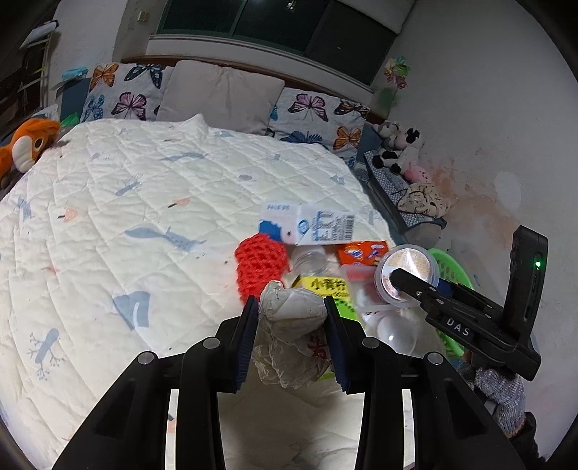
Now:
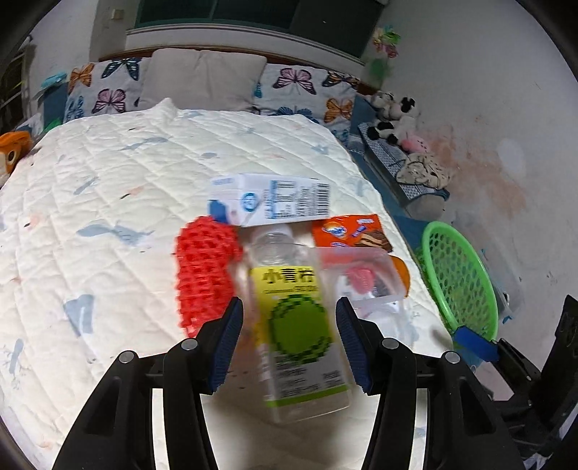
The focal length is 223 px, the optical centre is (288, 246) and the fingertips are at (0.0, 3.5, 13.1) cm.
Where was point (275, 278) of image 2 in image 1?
[320, 285]
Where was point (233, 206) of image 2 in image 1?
[289, 229]
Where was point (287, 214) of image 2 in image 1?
[325, 238]
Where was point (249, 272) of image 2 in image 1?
[298, 281]
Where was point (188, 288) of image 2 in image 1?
[253, 290]
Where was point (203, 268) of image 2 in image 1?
[266, 275]
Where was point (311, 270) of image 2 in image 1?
[344, 281]
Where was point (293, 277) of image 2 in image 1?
[331, 285]
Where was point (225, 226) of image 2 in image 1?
[281, 243]
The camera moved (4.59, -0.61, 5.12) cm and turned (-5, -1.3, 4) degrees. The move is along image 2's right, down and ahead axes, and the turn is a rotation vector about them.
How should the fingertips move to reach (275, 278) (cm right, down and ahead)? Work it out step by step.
In image 1: (320, 285)
Lens distortion: small
Corrected for the turn = (320, 285) rotated by (5, 1.3, -4) degrees = (327, 263)
Parallax in x = 327 - 275 = 52 px
Pixels from centre = 327 - 288 = 39 px
Depth = (focal length × move right - pixels from centre × move ahead) / parallax = (223 × 4.59 - 39 × 5.12) / 52 = (1023.57 - 199.68) / 52 = 823.89 / 52 = 15.8 cm
Right of the camera = (x - centre x) × depth / focal length = (275 - 288) × 15.8 / 223 = -0.9 cm
Down from the camera = (y - centre y) × depth / focal length = (278 - 246) × 15.8 / 223 = 2.3 cm
Offset = (right, down, depth) - fingertips = (-0.9, 2.3, 15.8) - (0.0, 3.5, 13.1) = (-0.9, -1.2, 2.7) cm
Would the fingertips close on that exact spot? no
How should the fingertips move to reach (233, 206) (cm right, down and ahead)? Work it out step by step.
In image 1: (289, 229)
Lens distortion: small
Corrected for the turn = (289, 229) rotated by (5, 1.3, -4) degrees = (292, 209)
Parallax in x = 292 - 233 = 59 px
Pixels from centre = 292 - 288 = 4 px
Depth = (focal length × move right - pixels from centre × move ahead) / parallax = (223 × 4.59 - 4 × 5.12) / 59 = (1023.57 - 20.48) / 59 = 1003.09 / 59 = 17.0 cm
Right of the camera = (x - centre x) × depth / focal length = (233 - 288) × 17.0 / 223 = -4.2 cm
Down from the camera = (y - centre y) × depth / focal length = (206 - 246) × 17.0 / 223 = -3.0 cm
Offset = (right, down, depth) - fingertips = (-4.2, -3.0, 17.0) - (0.0, 3.5, 13.1) = (-4.2, -6.5, 3.9) cm
Would the fingertips close on that exact spot? no
